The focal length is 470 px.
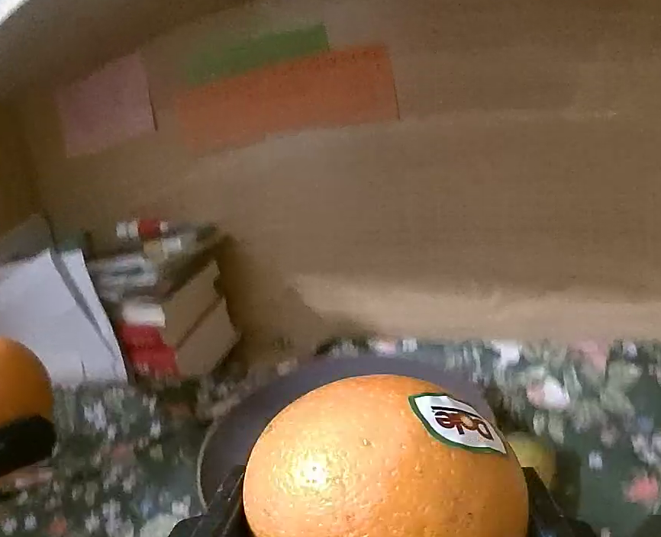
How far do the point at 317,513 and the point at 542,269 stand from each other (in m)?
0.336

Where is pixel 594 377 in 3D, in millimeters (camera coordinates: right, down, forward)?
(204, 78, 317)

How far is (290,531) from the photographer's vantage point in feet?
0.250

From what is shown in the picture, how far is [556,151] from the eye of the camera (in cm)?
31.9

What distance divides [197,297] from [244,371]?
8.5cm

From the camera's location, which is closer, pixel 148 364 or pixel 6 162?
pixel 148 364

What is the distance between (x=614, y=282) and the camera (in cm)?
33.6

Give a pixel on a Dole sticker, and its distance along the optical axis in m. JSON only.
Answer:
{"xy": [459, 423], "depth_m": 0.080}

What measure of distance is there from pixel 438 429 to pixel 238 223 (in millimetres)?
390

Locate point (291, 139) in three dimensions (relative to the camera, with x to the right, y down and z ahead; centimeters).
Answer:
(-3.5, -11.1, 39.3)

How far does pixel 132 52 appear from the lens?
406 mm

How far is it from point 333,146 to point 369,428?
0.331 m

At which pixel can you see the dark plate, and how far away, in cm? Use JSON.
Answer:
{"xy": [241, 436], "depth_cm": 31.6}

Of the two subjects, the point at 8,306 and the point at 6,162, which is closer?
the point at 8,306

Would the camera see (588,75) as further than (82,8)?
No

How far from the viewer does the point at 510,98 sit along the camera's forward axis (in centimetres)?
31.8

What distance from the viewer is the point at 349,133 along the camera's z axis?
375mm

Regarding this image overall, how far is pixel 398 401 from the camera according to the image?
0.084 m

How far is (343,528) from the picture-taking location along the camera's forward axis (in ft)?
0.232
